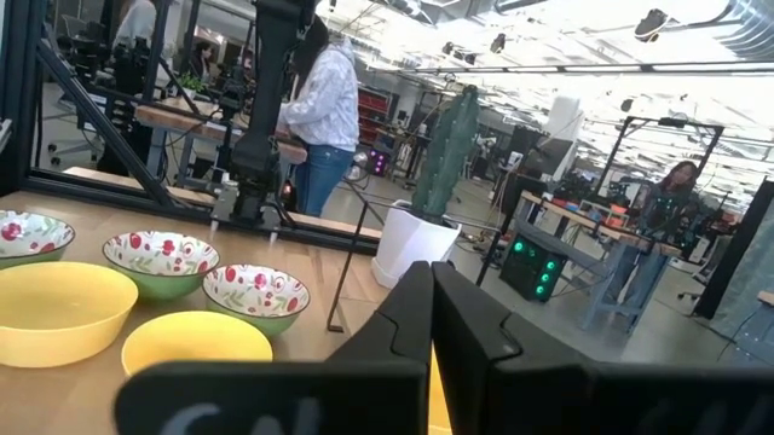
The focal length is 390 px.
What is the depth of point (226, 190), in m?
0.733
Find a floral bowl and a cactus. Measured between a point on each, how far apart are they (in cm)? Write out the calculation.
Floral bowl: pixel (36, 236), depth ≈ 43.9 cm
Cactus: pixel (452, 143), depth ≈ 61.8 cm
Offset in the image plane ≈ 52.2 cm
Depth offset = 61.8 - 43.9 = 17.9 cm
Total distance = sqrt(offset in the image plane^2 + depth offset^2) = sqrt(52.2^2 + 17.9^2) = 55.2 cm
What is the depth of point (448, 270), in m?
0.095
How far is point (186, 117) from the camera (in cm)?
164.7
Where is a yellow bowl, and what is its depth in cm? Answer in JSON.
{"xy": [68, 301], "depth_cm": 39.6}
